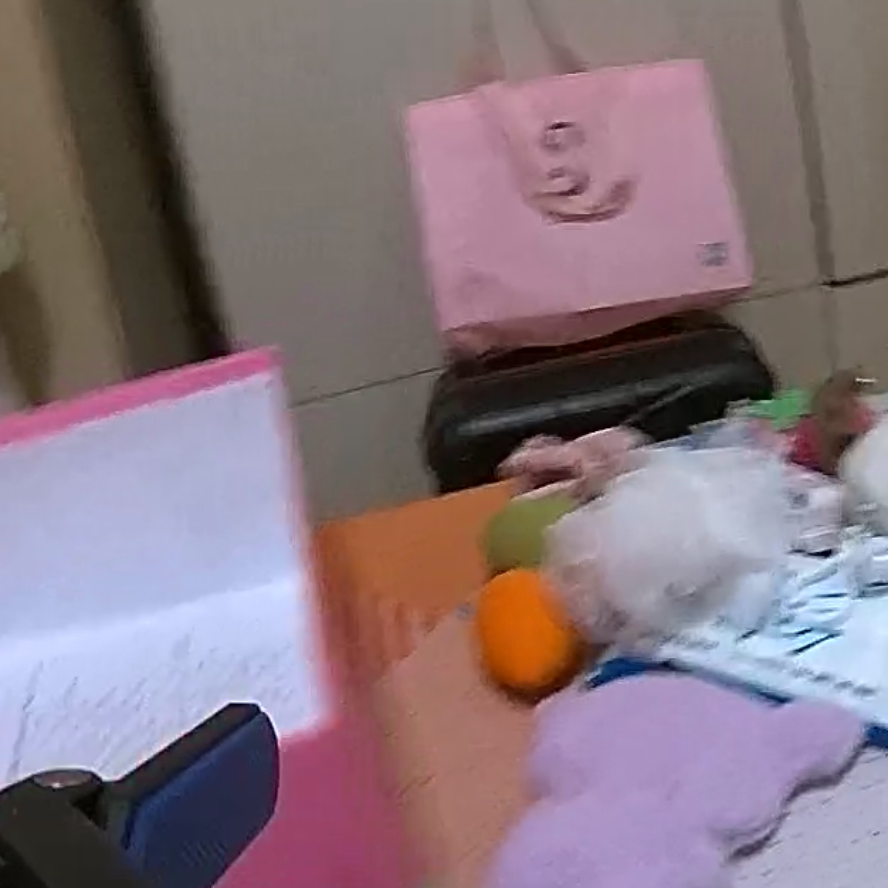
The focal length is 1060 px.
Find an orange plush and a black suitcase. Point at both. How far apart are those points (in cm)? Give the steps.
Orange plush: at (532, 654), depth ≈ 36.2 cm
Black suitcase: at (666, 378), depth ≈ 103.3 cm
Gap across the image ≈ 18.4 cm
Depth gap = 103.3 - 36.2 = 67.1 cm
Straight-line distance = sqrt(gap across the image^2 + depth gap^2) = sqrt(18.4^2 + 67.1^2) = 69.6 cm
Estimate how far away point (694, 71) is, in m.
1.051
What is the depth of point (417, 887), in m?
0.294
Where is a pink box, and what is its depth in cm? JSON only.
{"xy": [43, 589], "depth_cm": 44.4}
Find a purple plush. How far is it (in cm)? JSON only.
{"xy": [657, 775], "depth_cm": 29.7}
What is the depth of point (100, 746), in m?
0.371
